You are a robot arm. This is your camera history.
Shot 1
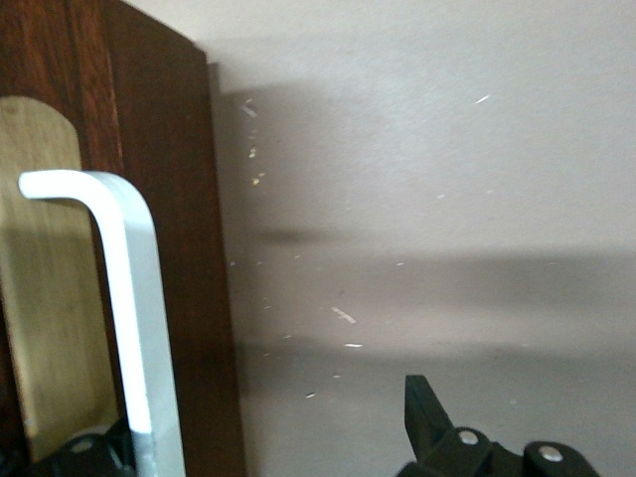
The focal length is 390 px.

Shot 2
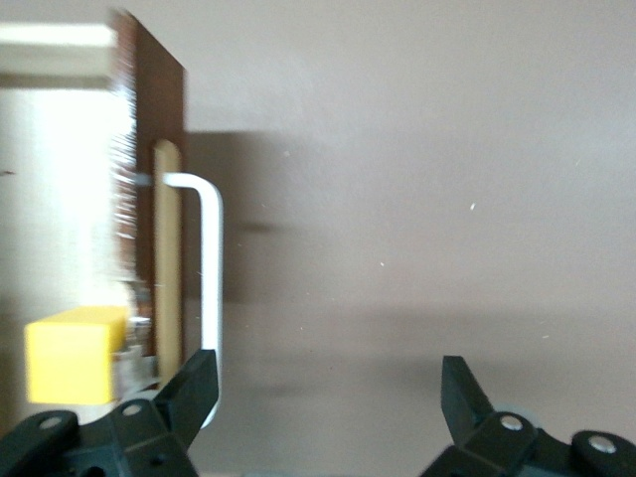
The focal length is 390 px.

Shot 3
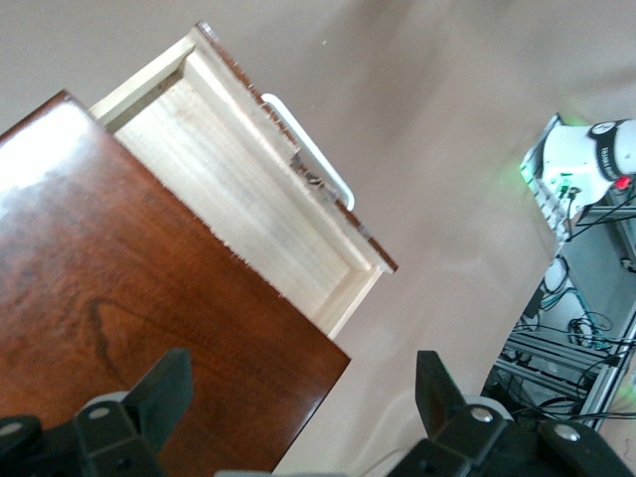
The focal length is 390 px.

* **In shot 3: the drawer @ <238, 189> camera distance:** 0.433 meters
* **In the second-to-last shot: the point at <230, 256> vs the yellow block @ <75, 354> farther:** the point at <230, 256>
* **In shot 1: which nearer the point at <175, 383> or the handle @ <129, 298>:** the handle @ <129, 298>
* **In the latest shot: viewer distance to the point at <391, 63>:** 0.663 meters
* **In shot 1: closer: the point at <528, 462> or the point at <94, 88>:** the point at <528, 462>
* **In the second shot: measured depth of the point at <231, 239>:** 0.396 meters
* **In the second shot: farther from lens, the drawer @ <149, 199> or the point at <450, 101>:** the point at <450, 101>
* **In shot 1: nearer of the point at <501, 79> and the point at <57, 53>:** the point at <57, 53>
